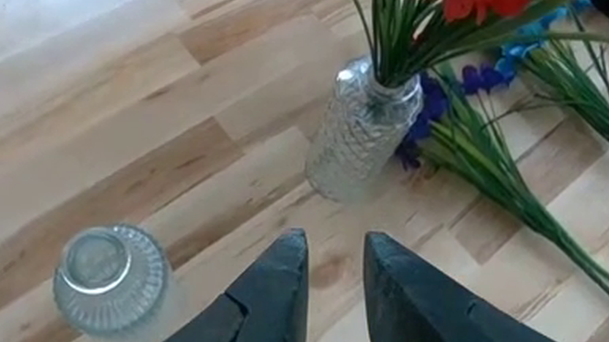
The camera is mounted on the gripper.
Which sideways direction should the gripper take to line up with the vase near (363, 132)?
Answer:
right
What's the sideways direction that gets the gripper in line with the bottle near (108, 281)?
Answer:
left
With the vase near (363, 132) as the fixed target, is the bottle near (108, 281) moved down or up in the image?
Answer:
up
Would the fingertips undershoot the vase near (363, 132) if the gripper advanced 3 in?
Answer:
yes
